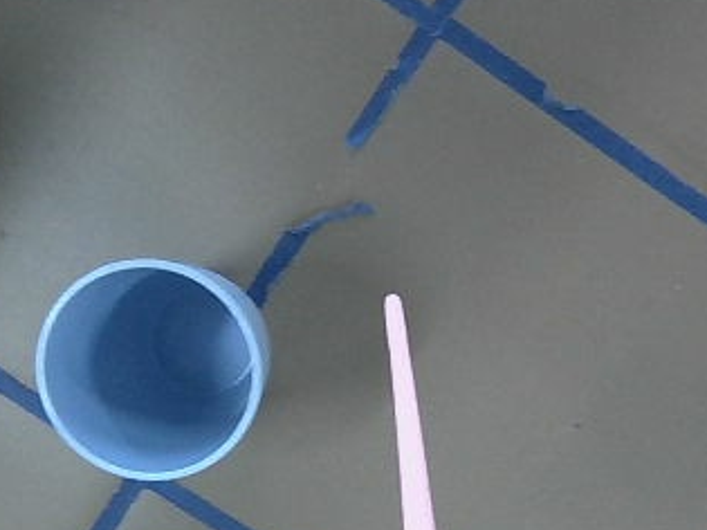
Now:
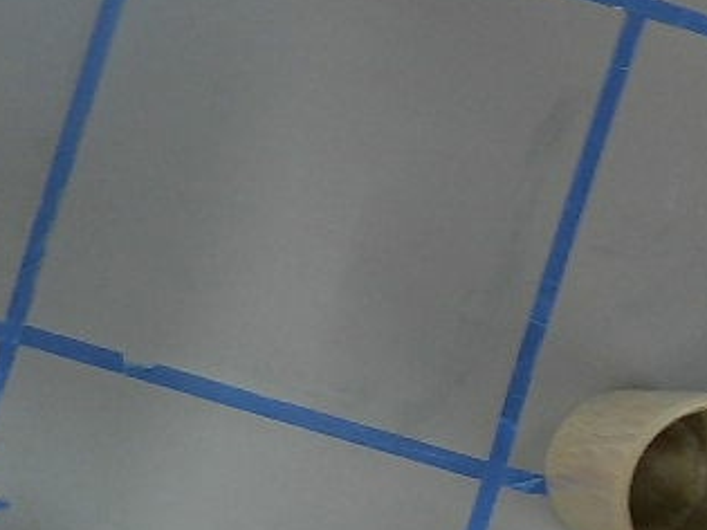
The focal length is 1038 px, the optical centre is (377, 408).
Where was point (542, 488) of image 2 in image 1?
out of view
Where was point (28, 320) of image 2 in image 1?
[455, 13]
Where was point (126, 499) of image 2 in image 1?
[499, 246]
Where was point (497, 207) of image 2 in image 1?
out of view
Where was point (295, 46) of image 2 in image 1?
out of view
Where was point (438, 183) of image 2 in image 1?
out of view
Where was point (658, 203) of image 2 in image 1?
out of view
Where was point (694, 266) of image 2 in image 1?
out of view
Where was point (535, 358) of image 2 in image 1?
out of view
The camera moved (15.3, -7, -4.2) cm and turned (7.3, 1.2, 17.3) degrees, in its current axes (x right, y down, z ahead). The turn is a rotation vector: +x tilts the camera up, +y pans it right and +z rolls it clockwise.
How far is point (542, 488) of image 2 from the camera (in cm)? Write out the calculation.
Match in image 1: out of view, so can't triangulate
Depth by eye ≈ 52.0 cm
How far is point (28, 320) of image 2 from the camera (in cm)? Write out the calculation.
Match in image 1: (455, 13)
Lens distortion: small
Corrected for the turn = (455, 13) rotated by (-7.3, -1.2, -17.3) degrees = (334, 155)
Parallax in x = 334 - 28 = 306 px
Pixels from centre = 334 - 377 = -43 px
Depth = (focal length × move right - pixels from centre × move ahead) / parallax = (1038 × 15.3 - (-43) × (-4.2)) / 306 = (15881.4 - 180.6) / 306 = 15700.8 / 306 = 51.3 cm
